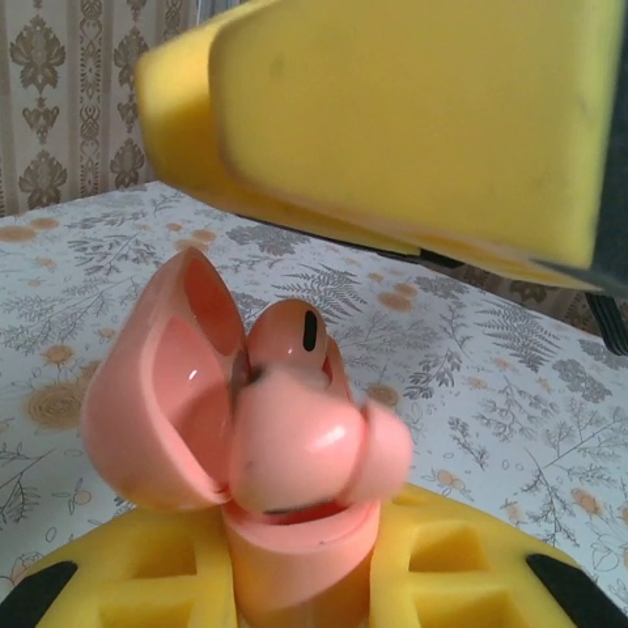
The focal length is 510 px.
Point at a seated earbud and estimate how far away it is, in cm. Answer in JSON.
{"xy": [308, 450], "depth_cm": 5.5}
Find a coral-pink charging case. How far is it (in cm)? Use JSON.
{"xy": [157, 404], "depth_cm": 5.3}
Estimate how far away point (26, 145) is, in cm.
56.2
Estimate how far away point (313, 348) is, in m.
0.089
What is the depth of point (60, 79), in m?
0.565
